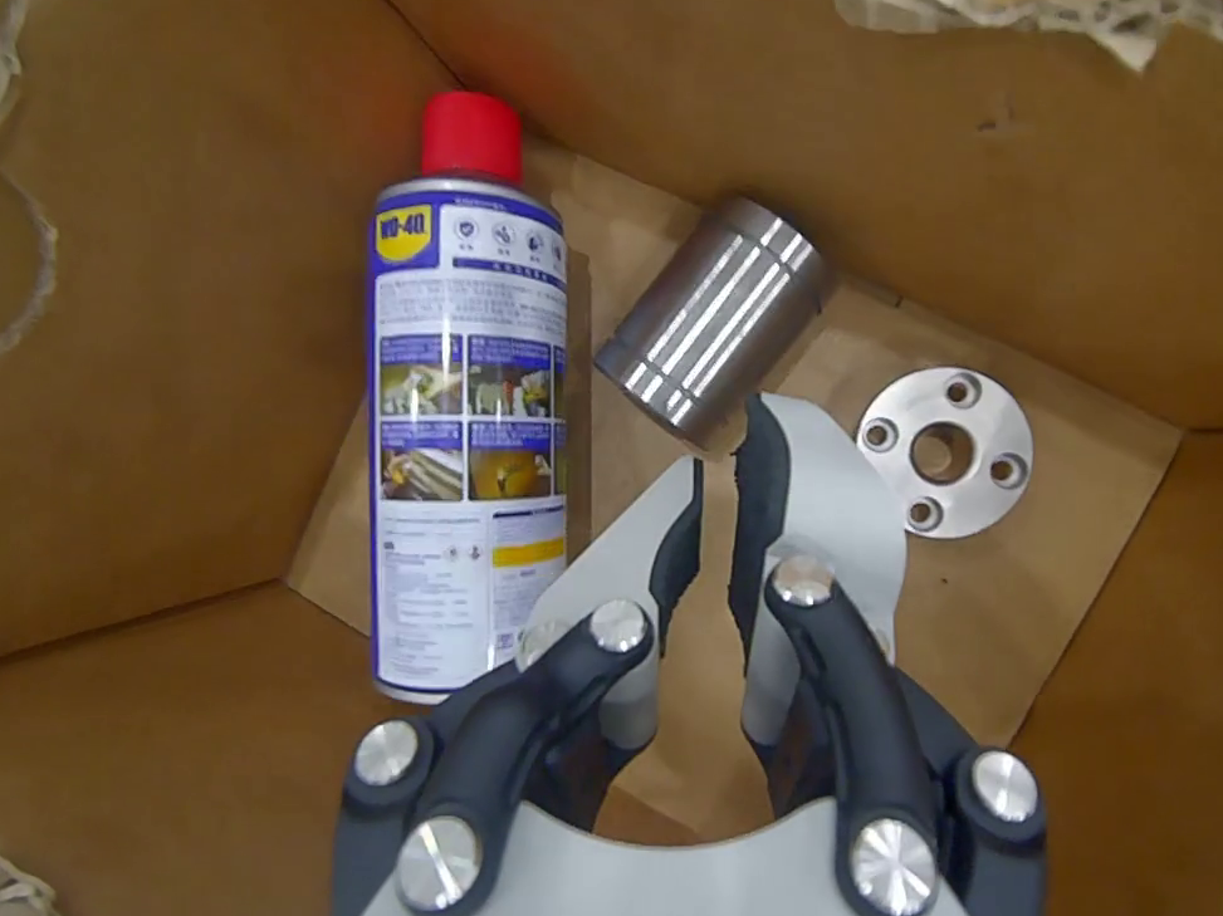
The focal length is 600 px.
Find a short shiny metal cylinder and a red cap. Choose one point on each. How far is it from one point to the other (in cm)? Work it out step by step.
Short shiny metal cylinder: pixel (715, 331), depth ≈ 18.3 cm
Red cap: pixel (473, 137), depth ≈ 19.4 cm
Gap across the image ≈ 10.3 cm
Depth gap = 19.4 − 18.3 = 1.1 cm
Total distance = √(gap across the image² + depth gap²) = √(10.3² + 1.1²) = 10.4 cm
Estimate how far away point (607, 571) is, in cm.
9.4
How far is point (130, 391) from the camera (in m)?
0.164
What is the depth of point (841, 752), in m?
0.068
